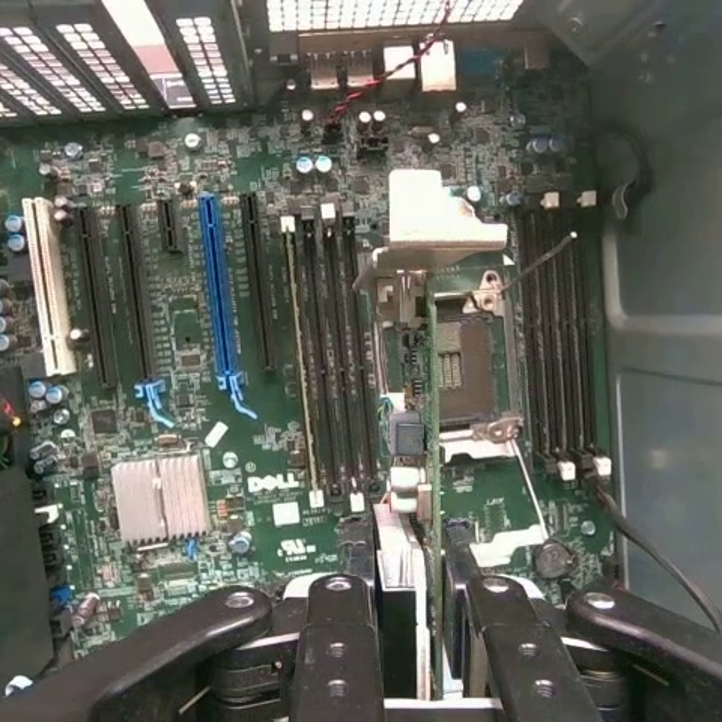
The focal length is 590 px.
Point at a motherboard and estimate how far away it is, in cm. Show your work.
Pixel: (233, 391)
Endpoints: (28, 392), (600, 319)
Size in the image = sqrt((600 - 28)**2 + (392 - 319)**2) = 577 px
Physical size ~ 30.3 cm
Depth = focal length * physical size / size in the image = 590 * 30.3 / 577 = 31.0 cm
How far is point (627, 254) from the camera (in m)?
0.311
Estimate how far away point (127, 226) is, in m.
0.296
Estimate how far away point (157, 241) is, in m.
0.301
